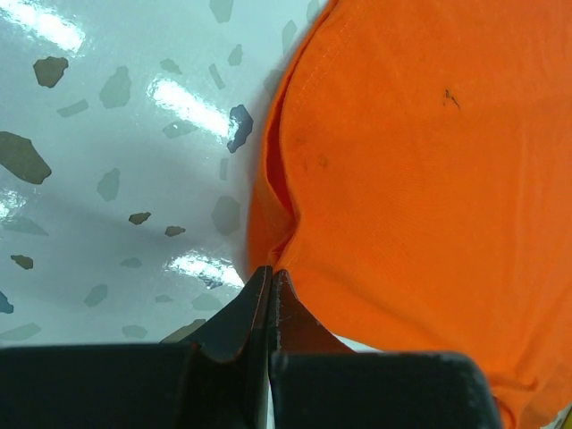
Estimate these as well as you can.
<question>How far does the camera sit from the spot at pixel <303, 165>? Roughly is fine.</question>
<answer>about 19 cm</answer>
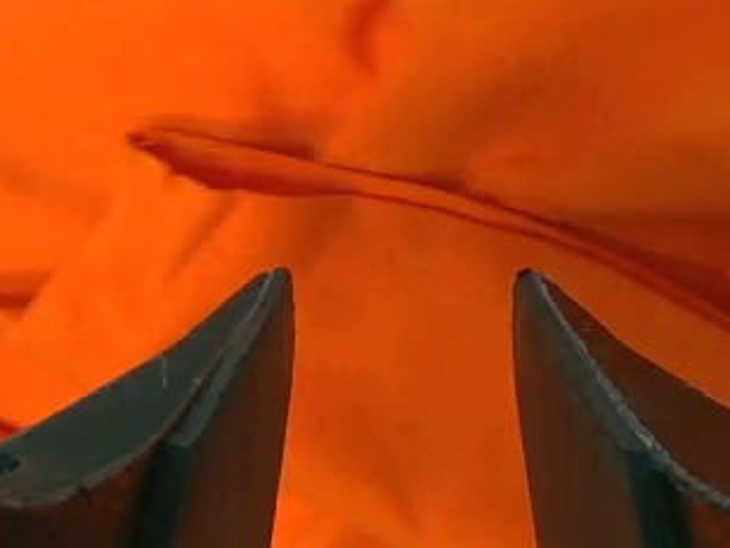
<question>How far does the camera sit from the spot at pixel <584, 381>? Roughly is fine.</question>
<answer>about 10 cm</answer>
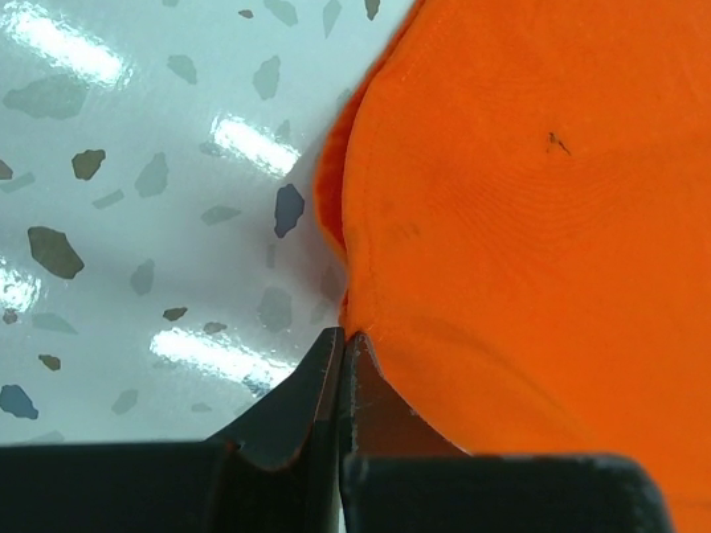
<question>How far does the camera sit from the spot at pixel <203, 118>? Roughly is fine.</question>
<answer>about 19 cm</answer>
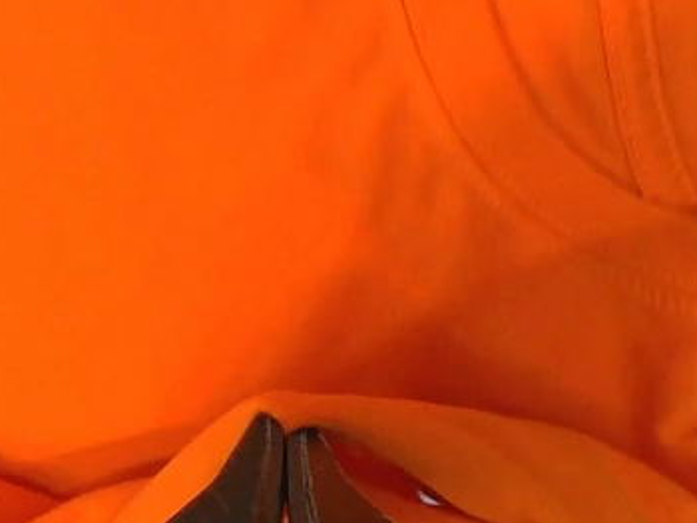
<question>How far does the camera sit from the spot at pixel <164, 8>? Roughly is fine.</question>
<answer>about 21 cm</answer>
